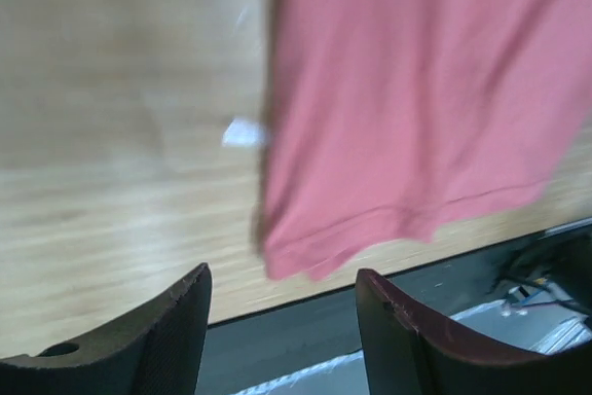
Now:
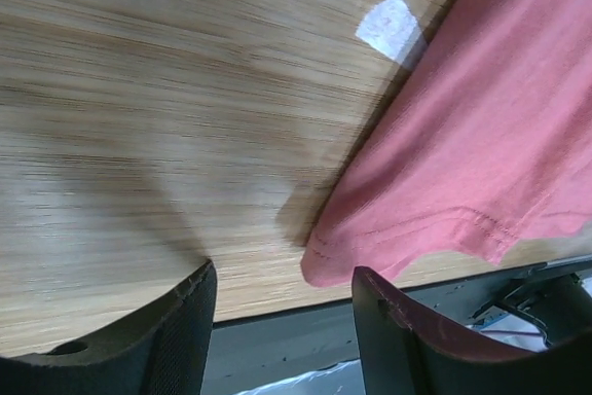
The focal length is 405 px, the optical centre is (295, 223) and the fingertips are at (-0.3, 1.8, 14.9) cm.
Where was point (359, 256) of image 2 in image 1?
[296, 256]
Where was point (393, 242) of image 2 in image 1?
[324, 241]
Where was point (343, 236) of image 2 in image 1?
[278, 244]
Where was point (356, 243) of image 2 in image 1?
[290, 247]
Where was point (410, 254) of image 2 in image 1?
[347, 248]
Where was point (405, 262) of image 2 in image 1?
[347, 254]
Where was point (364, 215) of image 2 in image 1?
[285, 228]
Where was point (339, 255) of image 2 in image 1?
[281, 258]
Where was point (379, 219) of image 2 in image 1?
[302, 229]
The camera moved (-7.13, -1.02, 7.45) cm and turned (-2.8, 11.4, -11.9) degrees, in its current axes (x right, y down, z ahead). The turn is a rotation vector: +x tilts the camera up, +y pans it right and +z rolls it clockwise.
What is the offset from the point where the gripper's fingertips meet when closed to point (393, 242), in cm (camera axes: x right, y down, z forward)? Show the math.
Match in image 1: (324, 241)
Lens distortion: small
Without the rotation = (324, 241) rotated by (2.8, -11.4, 11.9) degrees = (241, 219)
Disparity in x = 241 - 393 = -152 px
Pixels from centre = 241 - 295 = -54 px
Depth = (focal length · move right - pixels from centre · move ahead) / disparity = (405 · (-7.13) - (-54) · 7.45) / (-152) = (-2887.65 - (-402.3)) / (-152) = -2485.35 / (-152) = 16.4 cm
Right of the camera = (x - centre x) · depth / focal length = (393 - 295) · 16.4 / 405 = 4.0 cm
Down from the camera = (y - centre y) · depth / focal length = (242 - 223) · 16.4 / 405 = 0.8 cm
Offset = (right, down, depth) - fingertips = (4.0, 0.8, 16.4) - (-0.3, 1.8, 14.9) = (4.3, -1.0, 1.5) cm
Between the fingers? no
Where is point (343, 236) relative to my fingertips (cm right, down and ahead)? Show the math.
Match in image 1: (278, 244)
Lens distortion: small
Without the rotation = (278, 244) rotated by (2.8, -11.4, 11.9) degrees = (194, 212)
Disparity in x = 194 - 343 = -149 px
Pixels from centre = 194 - 295 = -101 px
Depth = (focal length · move right - pixels from centre · move ahead) / disparity = (405 · (-7.13) - (-101) · 7.45) / (-149) = (-2887.65 - (-752.45)) / (-149) = -2135.2 / (-149) = 14.3 cm
Right of the camera = (x - centre x) · depth / focal length = (343 - 295) · 14.3 / 405 = 1.7 cm
Down from the camera = (y - centre y) · depth / focal length = (236 - 223) · 14.3 / 405 = 0.5 cm
Offset = (right, down, depth) - fingertips = (1.7, 0.5, 14.3) - (-0.3, 1.8, 14.9) = (2.0, -1.3, -0.6) cm
Between the fingers? maybe
